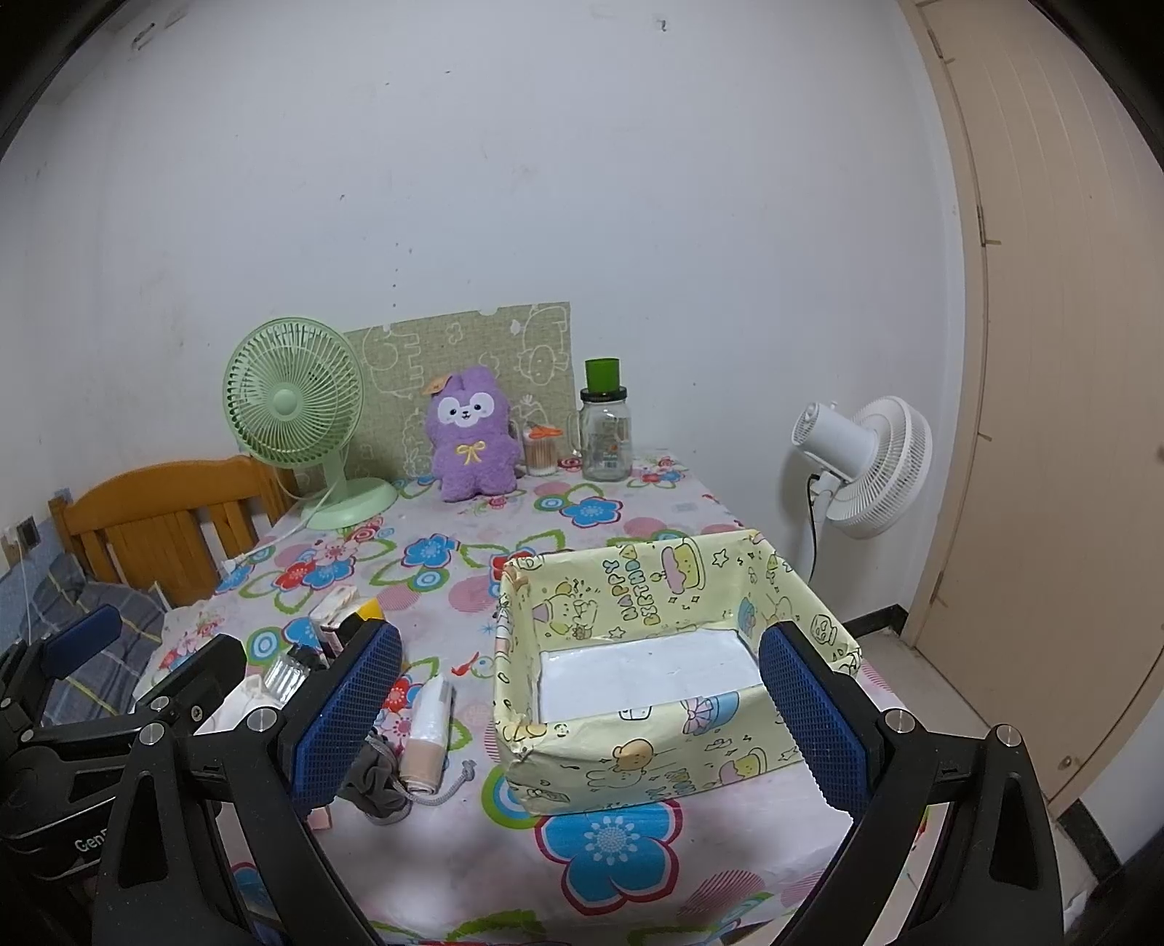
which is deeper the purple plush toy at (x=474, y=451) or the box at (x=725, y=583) The purple plush toy.
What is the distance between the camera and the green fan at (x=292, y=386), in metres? About 0.488 m.
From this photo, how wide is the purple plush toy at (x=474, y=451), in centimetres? About 12.4 cm.
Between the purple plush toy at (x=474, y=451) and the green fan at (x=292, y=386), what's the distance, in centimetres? About 28.9 cm.
